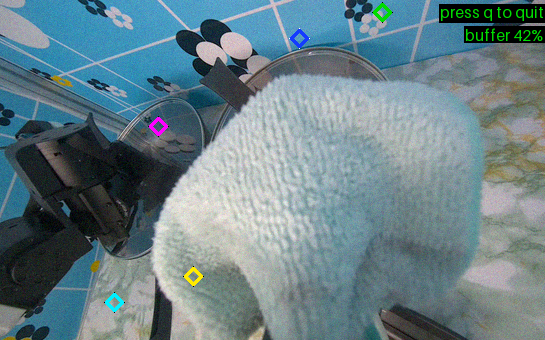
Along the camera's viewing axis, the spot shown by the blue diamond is 359mm out.
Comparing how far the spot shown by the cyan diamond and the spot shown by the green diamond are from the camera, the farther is the spot shown by the cyan diamond.
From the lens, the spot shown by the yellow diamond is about 74mm away.
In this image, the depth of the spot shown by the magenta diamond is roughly 546mm.
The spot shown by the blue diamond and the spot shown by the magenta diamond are 380mm apart.
